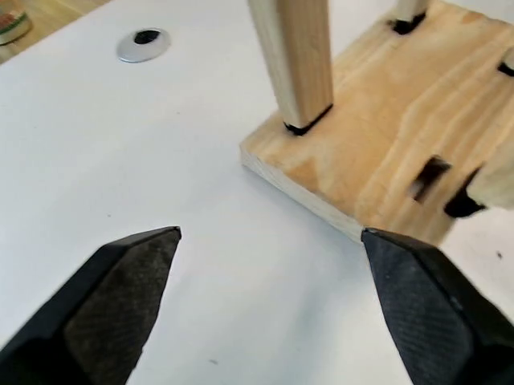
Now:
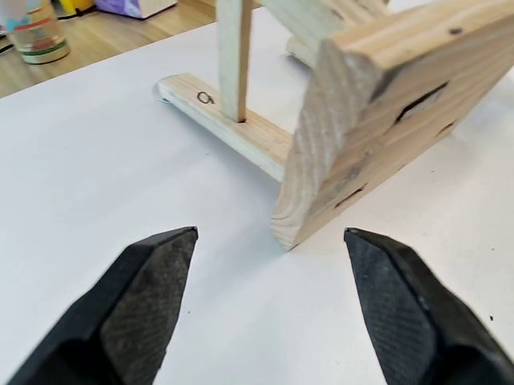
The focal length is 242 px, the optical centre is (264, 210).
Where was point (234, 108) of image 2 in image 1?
moved
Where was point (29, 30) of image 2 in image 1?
out of view
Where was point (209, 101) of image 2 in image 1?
moved
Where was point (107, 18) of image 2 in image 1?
out of view
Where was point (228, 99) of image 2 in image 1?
moved
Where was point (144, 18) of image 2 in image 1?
out of view
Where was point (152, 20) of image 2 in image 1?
out of view
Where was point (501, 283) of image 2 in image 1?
out of view
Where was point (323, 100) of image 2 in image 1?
moved
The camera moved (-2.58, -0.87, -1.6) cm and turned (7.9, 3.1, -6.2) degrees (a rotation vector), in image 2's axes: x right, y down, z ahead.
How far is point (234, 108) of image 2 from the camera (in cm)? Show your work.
In image 1: it moved, so can't triangulate
Depth: about 22.1 cm
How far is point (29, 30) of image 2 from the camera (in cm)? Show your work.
In image 1: out of view, so can't triangulate
Depth: about 31.8 cm
